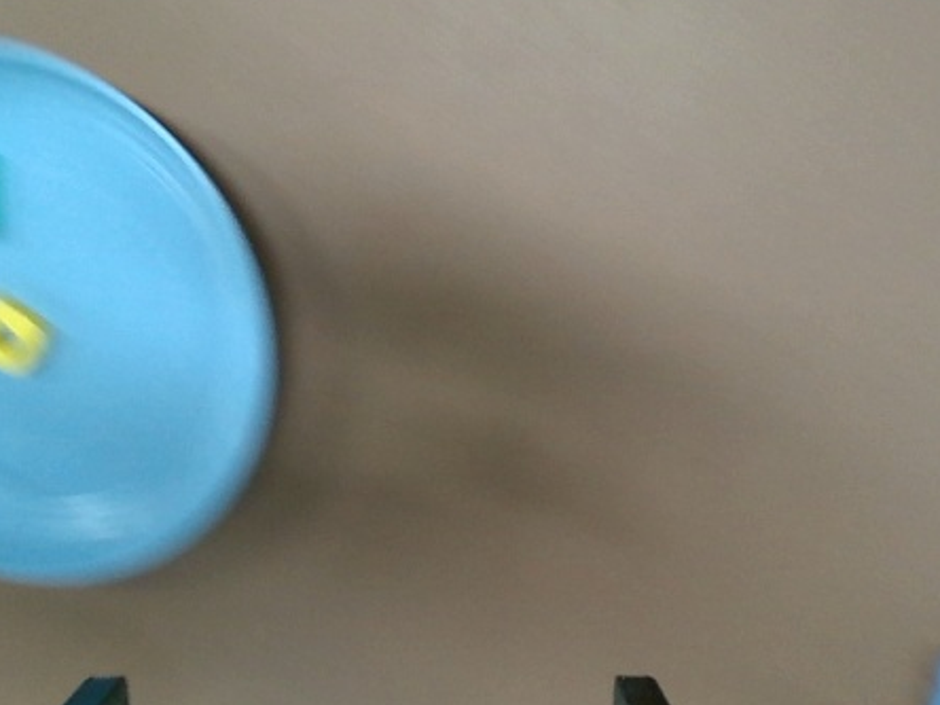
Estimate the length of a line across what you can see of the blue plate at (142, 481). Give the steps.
True size ≈ 19.9 cm
Edges: (9, 41), (9, 579)
Apparent size = 579 − 41 = 538 px
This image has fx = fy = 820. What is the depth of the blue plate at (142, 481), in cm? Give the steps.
Depth = focal length × true size / apparent size = 820 × 19.9 / 538 = 30.3 cm
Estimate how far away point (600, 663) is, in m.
0.340
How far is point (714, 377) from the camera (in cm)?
30.0
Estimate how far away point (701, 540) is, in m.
0.320
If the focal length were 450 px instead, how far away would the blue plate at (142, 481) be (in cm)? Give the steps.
Depth = focal length × true size / apparent size = 450 × 19.9 / 538 = 16.6 cm
